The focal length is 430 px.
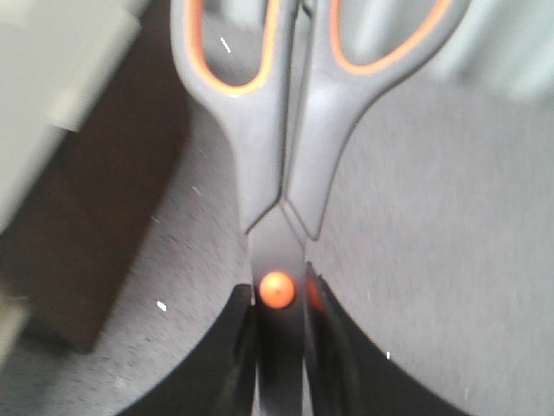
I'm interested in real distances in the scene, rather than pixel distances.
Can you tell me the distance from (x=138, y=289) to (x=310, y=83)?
0.347 metres

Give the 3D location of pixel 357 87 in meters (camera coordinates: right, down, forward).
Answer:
(0.020, -0.027, 0.104)

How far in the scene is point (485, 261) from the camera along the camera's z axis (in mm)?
467

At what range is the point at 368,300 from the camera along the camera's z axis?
0.427m

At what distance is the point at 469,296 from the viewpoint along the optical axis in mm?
443

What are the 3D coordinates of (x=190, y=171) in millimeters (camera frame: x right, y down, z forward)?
(-92, -30, 472)

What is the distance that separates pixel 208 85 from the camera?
0.103 metres

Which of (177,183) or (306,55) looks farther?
(177,183)

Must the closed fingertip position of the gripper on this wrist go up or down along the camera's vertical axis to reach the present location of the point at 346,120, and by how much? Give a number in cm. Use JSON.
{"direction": "up", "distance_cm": 5.1}

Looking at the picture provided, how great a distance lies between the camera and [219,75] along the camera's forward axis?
55.1cm

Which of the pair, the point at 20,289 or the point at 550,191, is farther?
the point at 550,191

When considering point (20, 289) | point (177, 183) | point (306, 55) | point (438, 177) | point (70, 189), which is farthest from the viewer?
point (438, 177)

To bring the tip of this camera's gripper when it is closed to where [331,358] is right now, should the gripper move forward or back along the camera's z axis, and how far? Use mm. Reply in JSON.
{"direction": "back", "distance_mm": 38}

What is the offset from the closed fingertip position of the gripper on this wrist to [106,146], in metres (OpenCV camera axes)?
(-0.114, -0.066, 0.165)

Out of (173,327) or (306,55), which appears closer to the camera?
(306,55)

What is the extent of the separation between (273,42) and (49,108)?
0.173 m

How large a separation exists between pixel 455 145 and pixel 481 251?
0.481ft

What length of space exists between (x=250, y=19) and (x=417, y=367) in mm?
479

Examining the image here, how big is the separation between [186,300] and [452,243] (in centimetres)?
29.2

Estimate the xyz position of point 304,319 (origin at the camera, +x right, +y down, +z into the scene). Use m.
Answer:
(0.007, 0.030, 0.105)

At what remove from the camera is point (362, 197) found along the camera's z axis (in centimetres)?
48.8

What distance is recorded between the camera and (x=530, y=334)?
43.1 cm

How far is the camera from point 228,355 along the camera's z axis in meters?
0.078

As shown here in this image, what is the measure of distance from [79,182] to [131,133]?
2.69 inches

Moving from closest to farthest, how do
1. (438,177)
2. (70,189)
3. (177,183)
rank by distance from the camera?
(70,189)
(177,183)
(438,177)

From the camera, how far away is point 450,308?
0.434 m

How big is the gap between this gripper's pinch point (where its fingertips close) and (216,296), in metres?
0.304
